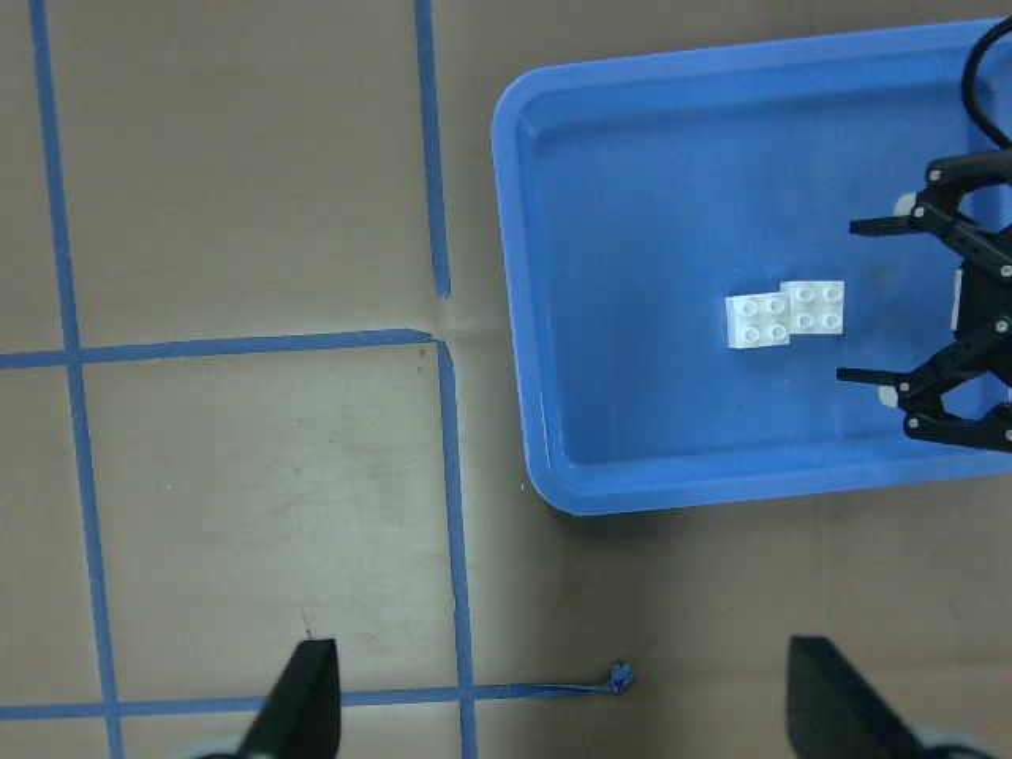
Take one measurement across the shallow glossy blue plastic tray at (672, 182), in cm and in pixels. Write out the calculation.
Physical size ~ 26.5 cm
Opposite edges: (737, 45), (783, 494)
Size in pixels = sqrt((783 - 737)**2 + (494 - 45)**2) = 451 px
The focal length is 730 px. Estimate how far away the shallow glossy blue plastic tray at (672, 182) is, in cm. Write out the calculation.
Depth = focal length * physical size / size in pixels = 730 * 26.5 / 451 = 42.9 cm
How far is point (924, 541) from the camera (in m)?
0.475
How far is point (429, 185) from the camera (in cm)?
46.2
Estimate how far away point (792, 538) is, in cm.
47.7
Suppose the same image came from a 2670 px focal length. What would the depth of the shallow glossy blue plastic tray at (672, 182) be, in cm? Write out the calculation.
Depth = focal length * physical size / size in pixels = 2670 * 26.5 / 451 = 156.9 cm
